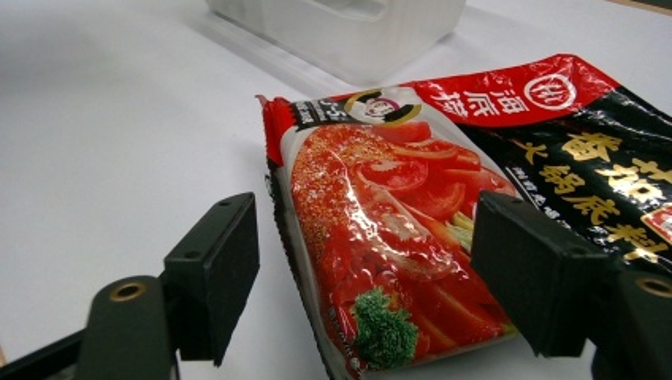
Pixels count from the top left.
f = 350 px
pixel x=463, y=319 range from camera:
11 centimeters
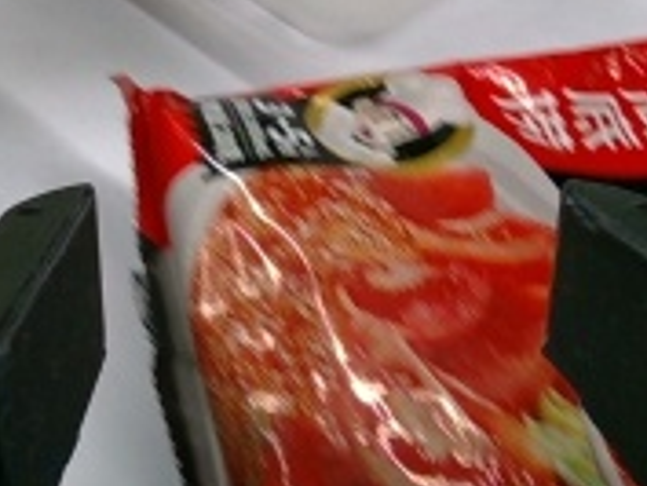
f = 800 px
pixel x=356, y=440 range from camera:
13 centimeters
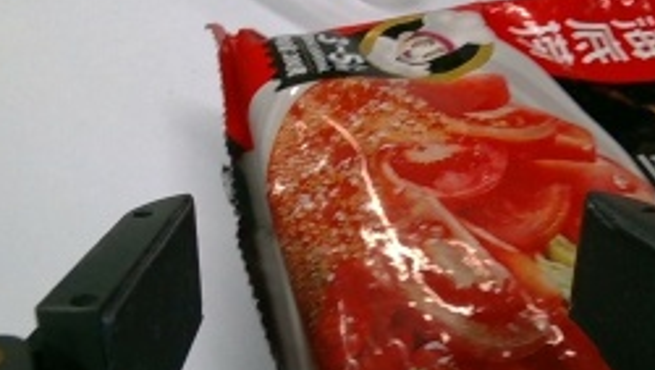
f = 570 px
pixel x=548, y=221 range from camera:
13 centimeters
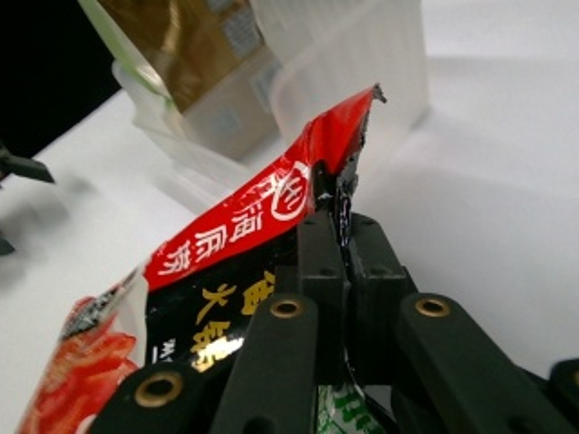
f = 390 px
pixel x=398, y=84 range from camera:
22 centimeters
